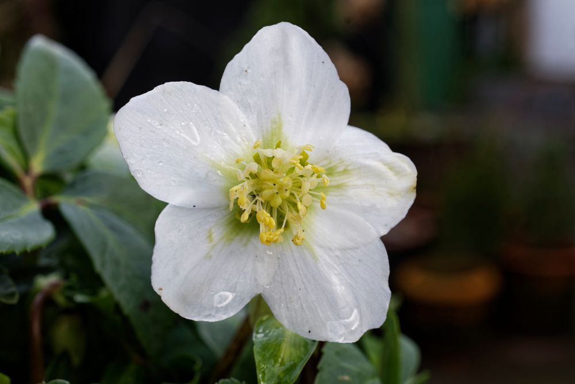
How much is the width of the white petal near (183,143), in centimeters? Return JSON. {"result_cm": 3.3}
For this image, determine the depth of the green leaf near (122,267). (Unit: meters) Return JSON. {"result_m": 0.267}
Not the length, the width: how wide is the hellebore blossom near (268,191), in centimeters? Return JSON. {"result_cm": 7.9}
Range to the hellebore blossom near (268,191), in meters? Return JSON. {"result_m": 0.258}
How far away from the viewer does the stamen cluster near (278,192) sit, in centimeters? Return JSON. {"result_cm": 26.0}
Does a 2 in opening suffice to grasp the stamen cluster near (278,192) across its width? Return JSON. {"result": true}
